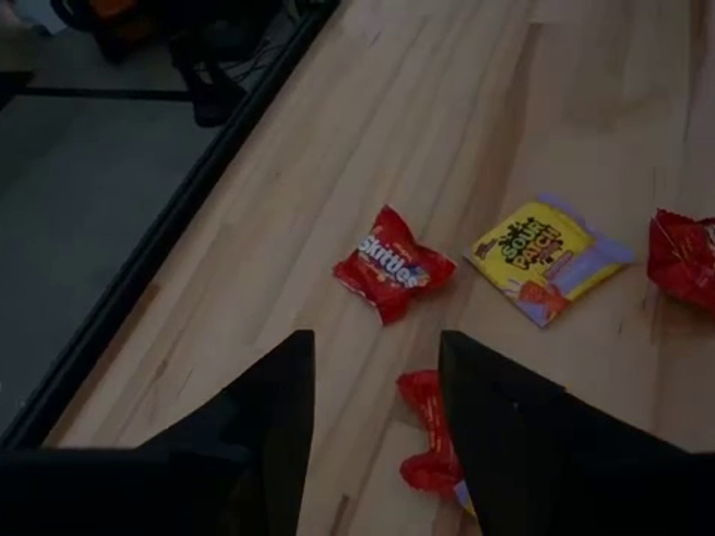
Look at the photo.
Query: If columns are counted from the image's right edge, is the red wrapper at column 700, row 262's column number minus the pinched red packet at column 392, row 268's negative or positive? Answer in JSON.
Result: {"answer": "negative"}
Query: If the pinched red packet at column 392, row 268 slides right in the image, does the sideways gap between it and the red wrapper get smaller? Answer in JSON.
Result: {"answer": "yes"}
